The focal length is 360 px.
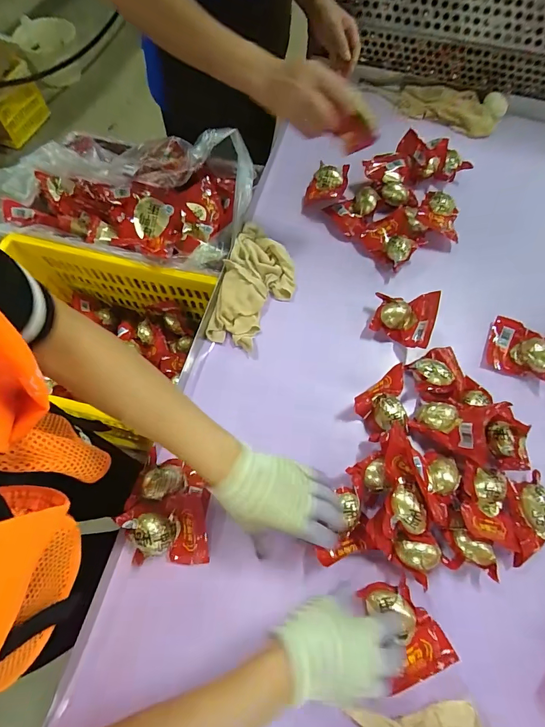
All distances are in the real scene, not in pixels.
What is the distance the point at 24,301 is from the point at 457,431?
539mm

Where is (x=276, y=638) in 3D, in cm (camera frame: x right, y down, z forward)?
(0.4, 24.8, 32.4)

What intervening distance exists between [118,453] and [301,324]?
0.47 metres

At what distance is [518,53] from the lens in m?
0.75

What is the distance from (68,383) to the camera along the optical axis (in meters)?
0.34

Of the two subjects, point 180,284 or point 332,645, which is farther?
point 180,284

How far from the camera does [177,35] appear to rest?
1.591 feet

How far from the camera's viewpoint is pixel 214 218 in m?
0.74

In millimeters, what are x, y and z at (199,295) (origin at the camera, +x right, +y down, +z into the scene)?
(-148, -137, 721)

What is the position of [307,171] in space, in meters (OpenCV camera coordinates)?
(0.070, -0.385, 0.719)

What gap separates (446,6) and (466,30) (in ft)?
0.22

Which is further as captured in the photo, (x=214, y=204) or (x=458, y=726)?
(x=214, y=204)

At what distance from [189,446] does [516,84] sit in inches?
41.21

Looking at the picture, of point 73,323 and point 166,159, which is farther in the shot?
point 166,159

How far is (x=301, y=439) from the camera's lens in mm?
619

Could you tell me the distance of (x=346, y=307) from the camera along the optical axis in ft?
2.41

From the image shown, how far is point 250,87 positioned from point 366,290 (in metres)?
0.38

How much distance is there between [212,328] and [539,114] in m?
0.88

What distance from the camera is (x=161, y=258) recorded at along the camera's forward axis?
0.67m

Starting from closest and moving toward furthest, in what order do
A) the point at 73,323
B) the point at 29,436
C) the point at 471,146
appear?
the point at 73,323, the point at 29,436, the point at 471,146

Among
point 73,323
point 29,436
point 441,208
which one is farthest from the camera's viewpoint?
point 441,208

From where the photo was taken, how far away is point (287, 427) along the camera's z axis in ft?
2.04

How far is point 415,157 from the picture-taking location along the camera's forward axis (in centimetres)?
71.1
